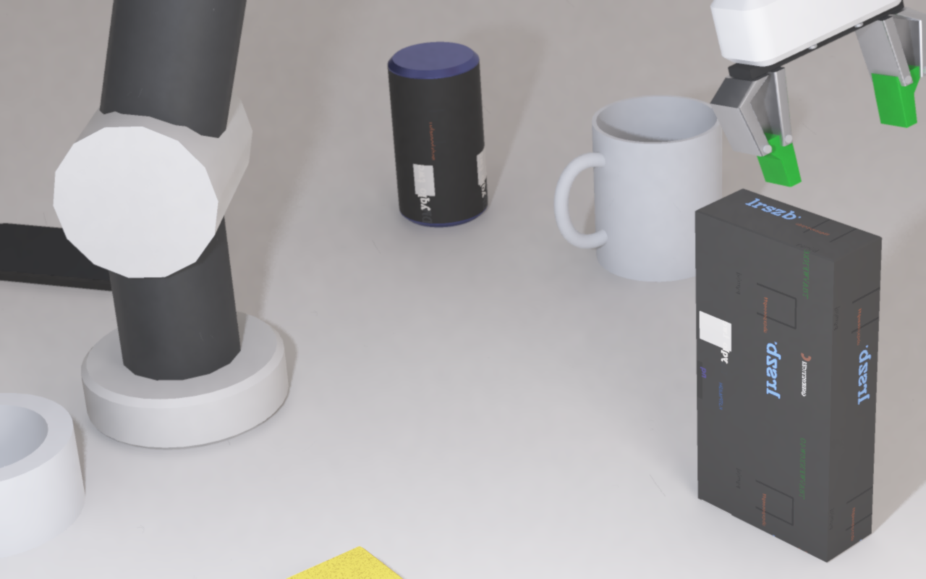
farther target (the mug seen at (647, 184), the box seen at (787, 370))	the mug
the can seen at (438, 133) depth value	1.4 m
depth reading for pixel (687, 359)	1.3 m
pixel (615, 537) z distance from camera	1.1 m
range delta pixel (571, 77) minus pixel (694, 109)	0.3 m
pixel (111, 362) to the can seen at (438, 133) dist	0.3 m
